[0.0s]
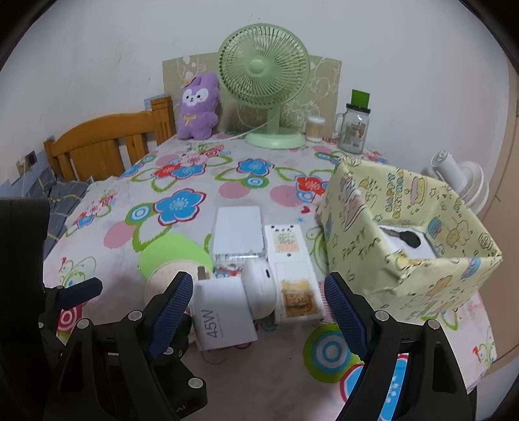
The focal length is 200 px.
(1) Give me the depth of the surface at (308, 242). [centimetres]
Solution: Its depth is about 24.0cm.
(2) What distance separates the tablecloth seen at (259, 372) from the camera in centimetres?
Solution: The tablecloth seen at (259, 372) sits about 12.8cm away.
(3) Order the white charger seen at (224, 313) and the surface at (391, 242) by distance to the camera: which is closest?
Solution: The nearer one is the white charger seen at (224, 313).
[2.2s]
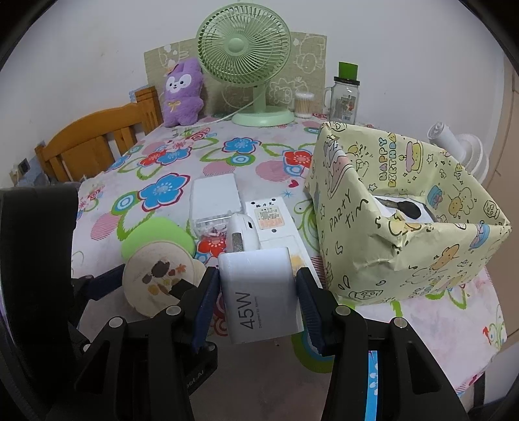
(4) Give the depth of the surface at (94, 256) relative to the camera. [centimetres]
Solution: 18.8cm.
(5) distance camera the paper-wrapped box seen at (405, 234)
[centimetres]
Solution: It's roughly 7.2cm from the lens.
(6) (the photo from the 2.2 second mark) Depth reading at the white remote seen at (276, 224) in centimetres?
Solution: 19.1cm.
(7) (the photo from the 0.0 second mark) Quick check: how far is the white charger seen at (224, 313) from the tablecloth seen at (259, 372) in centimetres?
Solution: Around 6.1cm, point to point.
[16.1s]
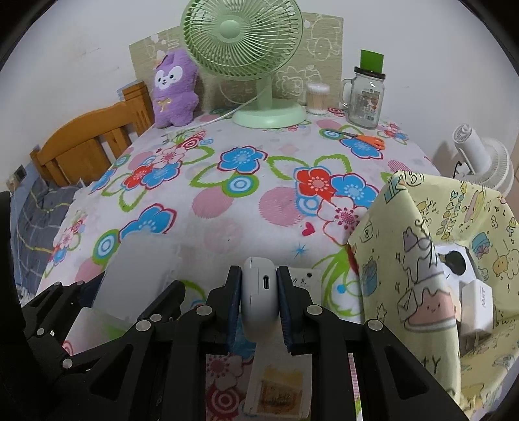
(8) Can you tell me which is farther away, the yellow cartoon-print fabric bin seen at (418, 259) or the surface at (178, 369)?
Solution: That's the yellow cartoon-print fabric bin seen at (418, 259).
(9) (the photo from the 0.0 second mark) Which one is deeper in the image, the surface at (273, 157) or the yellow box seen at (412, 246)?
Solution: The surface at (273, 157) is farther.
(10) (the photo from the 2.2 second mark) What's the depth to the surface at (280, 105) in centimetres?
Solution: The camera is 57.3cm from the surface at (280, 105).
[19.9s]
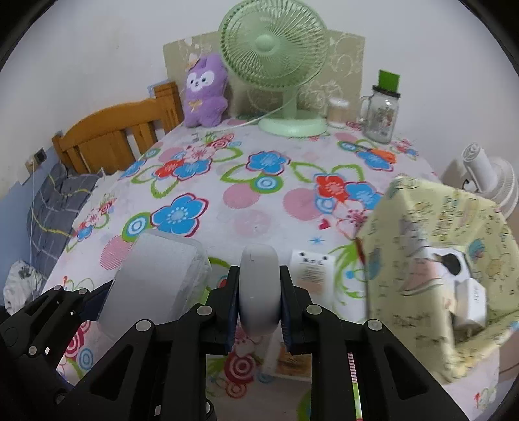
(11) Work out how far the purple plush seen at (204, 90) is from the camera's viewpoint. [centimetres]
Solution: Looks like 42.7cm.
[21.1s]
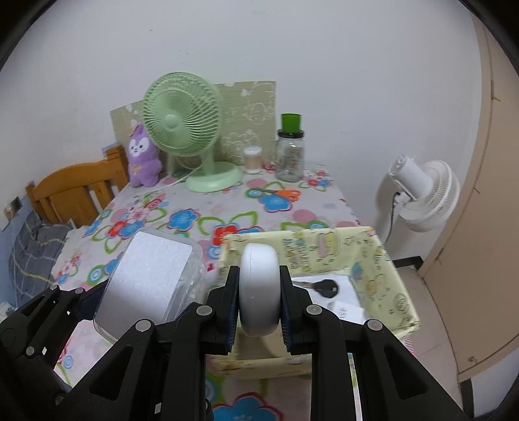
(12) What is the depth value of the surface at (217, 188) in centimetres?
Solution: That's 52.8cm.
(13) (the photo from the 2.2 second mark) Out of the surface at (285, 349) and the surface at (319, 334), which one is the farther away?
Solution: the surface at (285, 349)
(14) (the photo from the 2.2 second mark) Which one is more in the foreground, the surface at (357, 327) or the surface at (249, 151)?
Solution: The surface at (357, 327) is the nearer one.
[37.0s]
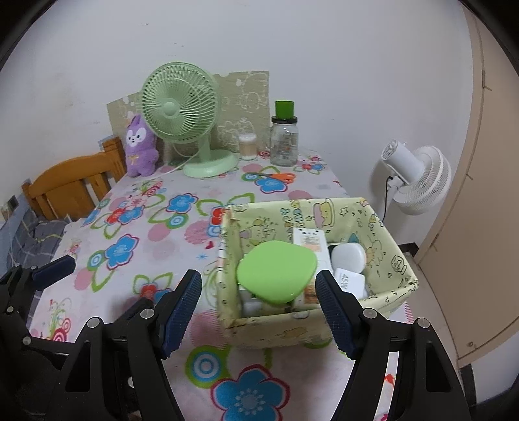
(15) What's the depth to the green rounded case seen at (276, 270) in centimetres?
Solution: The camera is 20.4cm from the green rounded case seen at (276, 270).
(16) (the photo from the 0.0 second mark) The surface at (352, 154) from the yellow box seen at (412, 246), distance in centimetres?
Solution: Best guess: 36.7cm.
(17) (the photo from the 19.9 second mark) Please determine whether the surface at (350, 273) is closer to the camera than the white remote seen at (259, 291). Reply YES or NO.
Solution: NO
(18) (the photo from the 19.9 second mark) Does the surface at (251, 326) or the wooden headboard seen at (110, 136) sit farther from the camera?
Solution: It would be the wooden headboard seen at (110, 136).
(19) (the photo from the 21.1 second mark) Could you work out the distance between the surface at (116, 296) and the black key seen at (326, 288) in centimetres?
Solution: I'd say 25.8cm.
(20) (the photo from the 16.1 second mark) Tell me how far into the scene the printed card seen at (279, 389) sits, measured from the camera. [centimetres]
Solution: Its depth is about 9.7cm.
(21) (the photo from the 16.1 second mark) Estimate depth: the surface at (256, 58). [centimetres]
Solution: Around 24.5cm.
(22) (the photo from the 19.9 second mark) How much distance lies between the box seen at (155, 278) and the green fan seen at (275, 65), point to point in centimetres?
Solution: Close to 37.2cm.
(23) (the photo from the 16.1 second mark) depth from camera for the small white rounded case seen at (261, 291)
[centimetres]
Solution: 9.9cm.
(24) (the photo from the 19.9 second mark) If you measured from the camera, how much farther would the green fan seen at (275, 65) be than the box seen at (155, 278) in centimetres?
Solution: Depth difference is 17.0cm.
